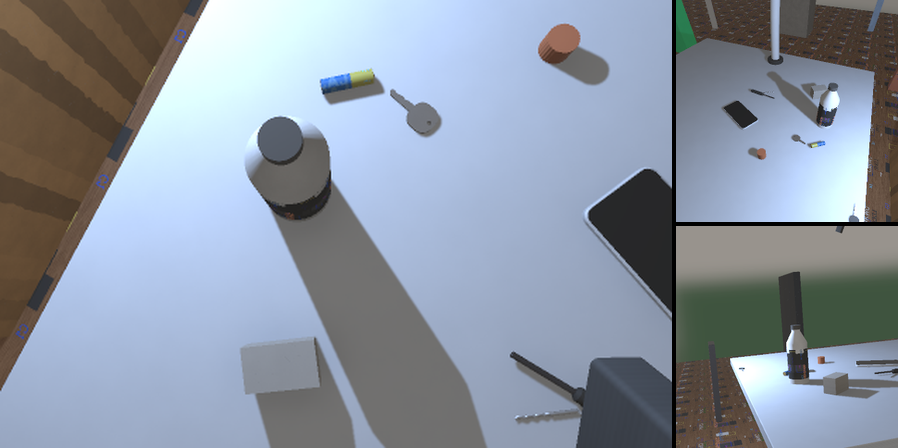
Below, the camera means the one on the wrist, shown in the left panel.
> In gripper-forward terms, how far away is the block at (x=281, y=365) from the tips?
approx. 13.8 inches
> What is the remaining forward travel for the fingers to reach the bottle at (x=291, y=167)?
approx. 12.2 inches
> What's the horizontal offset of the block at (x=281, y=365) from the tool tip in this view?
0.8 inches to the right
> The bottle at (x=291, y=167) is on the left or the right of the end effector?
right
